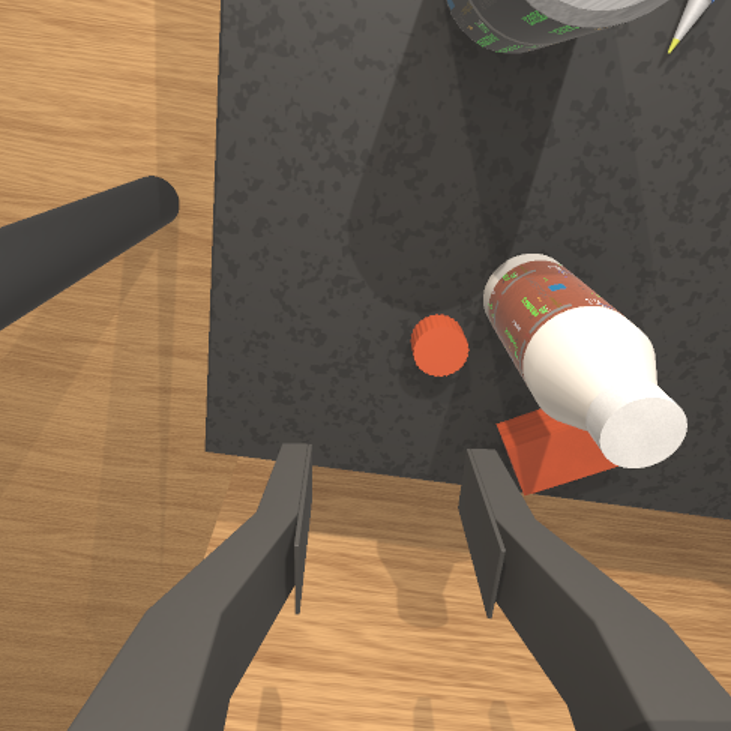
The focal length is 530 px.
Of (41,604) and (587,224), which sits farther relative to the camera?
(41,604)

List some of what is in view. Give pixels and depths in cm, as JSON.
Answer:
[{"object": "block", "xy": [550, 451], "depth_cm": 33.5}, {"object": "bottle", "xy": [583, 360], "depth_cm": 20.7}, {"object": "cap", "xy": [439, 345], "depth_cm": 31.2}]

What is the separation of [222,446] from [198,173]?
2.412ft

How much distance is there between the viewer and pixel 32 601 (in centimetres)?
144.7

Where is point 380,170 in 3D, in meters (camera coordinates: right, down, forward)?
(0.008, -0.106, 0.285)

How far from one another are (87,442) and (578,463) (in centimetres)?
117.3

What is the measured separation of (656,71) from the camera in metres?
0.27

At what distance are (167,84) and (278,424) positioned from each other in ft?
2.57

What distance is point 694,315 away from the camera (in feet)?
1.07

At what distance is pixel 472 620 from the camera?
478 millimetres

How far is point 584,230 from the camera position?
0.987ft

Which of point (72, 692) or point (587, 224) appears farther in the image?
point (72, 692)

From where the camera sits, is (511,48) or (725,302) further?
(725,302)

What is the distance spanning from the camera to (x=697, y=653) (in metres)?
0.49

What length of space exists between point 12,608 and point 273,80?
1.72 meters

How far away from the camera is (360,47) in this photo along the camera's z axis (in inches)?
10.19

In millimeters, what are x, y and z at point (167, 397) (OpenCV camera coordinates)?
(-437, 69, 1157)

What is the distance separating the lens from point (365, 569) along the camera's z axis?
50.8 centimetres
